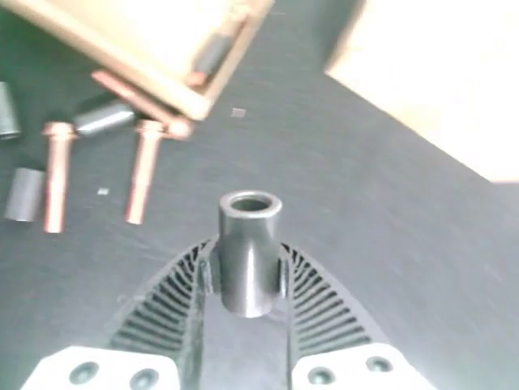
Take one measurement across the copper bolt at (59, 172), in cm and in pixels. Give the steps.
Real span ≈ 7.5 cm
Opposite edges: (59, 122), (59, 232)
Span in pixels = 232 − 122 = 110 px
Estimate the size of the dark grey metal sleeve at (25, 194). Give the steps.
Real span ≈ 3.4 cm
Opposite edges: (19, 220), (32, 170)
Span in pixels = √((32 − 19)² + (220 − 170)²) = 52 px
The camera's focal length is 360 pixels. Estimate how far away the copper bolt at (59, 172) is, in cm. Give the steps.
Depth = focal length × real span / span in pixels = 360 × 7.5 / 110 = 24.5 cm
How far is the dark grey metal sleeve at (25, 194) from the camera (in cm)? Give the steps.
Depth = focal length × real span / span in pixels = 360 × 3.4 / 52 = 23.5 cm
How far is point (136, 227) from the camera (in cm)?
26.9
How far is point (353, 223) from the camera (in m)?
0.314
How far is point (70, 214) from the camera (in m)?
0.257
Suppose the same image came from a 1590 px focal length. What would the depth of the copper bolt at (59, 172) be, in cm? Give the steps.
Depth = focal length × real span / span in pixels = 1590 × 7.5 / 110 = 108.4 cm
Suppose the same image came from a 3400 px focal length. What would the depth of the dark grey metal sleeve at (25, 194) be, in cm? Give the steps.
Depth = focal length × real span / span in pixels = 3400 × 3.4 / 52 = 222.3 cm
